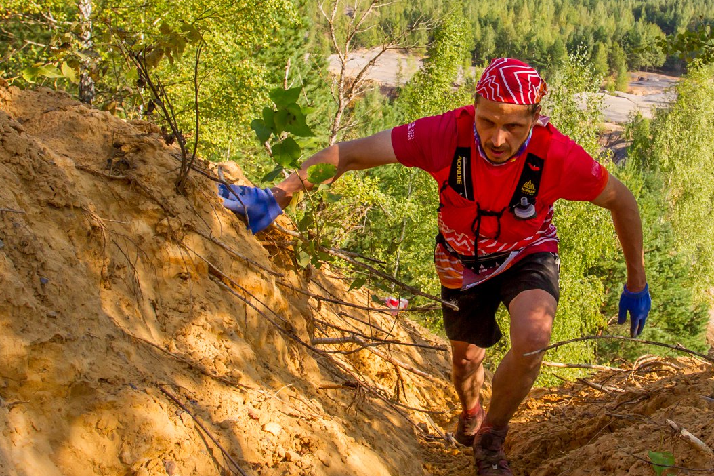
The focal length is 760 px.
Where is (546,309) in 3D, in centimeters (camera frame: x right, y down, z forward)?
(73, 28, 290)

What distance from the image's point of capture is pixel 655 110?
30.5m

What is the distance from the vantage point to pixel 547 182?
2.96 m

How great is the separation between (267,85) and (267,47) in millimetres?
4053

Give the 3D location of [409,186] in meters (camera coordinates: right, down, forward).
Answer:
(1.48, -1.44, 21.01)

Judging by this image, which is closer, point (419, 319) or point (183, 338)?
point (183, 338)

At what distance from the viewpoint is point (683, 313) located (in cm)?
2497

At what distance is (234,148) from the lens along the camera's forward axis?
1800 centimetres

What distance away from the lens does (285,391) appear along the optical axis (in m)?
2.77

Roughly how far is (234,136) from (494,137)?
43.7 ft

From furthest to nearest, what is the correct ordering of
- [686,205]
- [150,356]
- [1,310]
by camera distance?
1. [686,205]
2. [150,356]
3. [1,310]

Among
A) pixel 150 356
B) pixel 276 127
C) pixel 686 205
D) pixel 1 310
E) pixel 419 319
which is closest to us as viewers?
pixel 1 310

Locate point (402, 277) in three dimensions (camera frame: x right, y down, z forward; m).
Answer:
(1.22, 0.99, 19.71)

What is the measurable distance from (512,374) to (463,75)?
906 inches

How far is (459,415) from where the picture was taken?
379 cm

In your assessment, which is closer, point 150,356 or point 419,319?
point 150,356

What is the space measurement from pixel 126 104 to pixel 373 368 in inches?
269

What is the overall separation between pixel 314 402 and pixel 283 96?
1.15m

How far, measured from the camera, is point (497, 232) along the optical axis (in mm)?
3054

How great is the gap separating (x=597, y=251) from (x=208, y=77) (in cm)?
917

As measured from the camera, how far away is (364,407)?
3.29 meters

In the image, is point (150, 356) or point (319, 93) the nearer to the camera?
point (150, 356)

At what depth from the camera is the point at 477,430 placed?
3.44 meters
